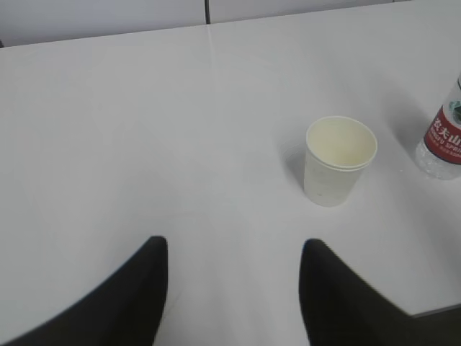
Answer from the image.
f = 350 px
Question: The arm nudges the bottle near (437, 156) directly toward the cup near (341, 144). In which image direction does the bottle near (437, 156) move, right or left?
Answer: left

Question: Coming at the cup near (341, 144) from the side opposite the label near (442, 137): is that the right or left in the camera image?
Answer: left

Question: If the image centre were the origin and the x-axis pointed right, would the bottle near (437, 156)'s x value be negative or positive?
Answer: positive

Question: If the gripper needs to retreat from the label near (442, 137), does it go right or left from the camera's viewpoint?
Answer: left

